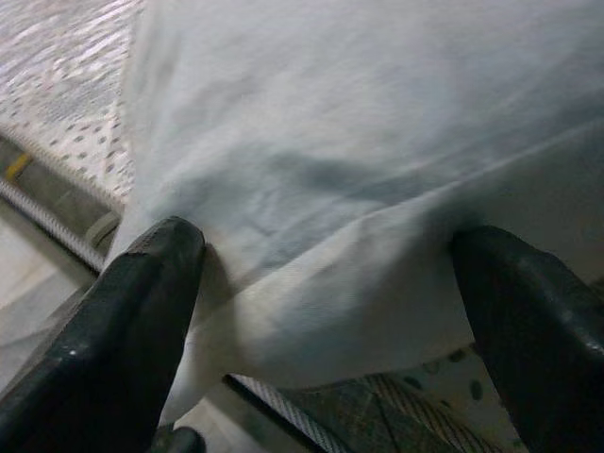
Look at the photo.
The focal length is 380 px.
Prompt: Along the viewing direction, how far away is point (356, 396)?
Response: Point (356, 396) has a depth from the camera of 0.192 m.

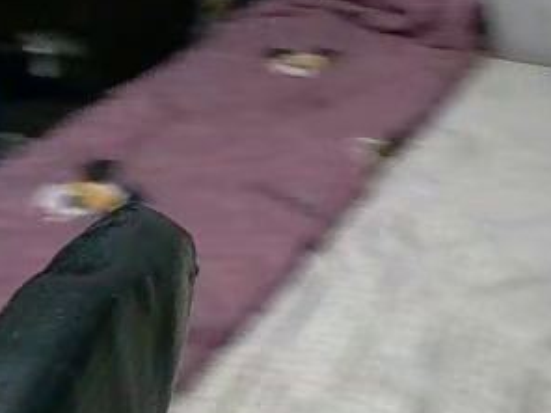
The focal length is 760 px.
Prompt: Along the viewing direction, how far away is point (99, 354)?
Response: Point (99, 354) has a depth from the camera of 0.071 m.

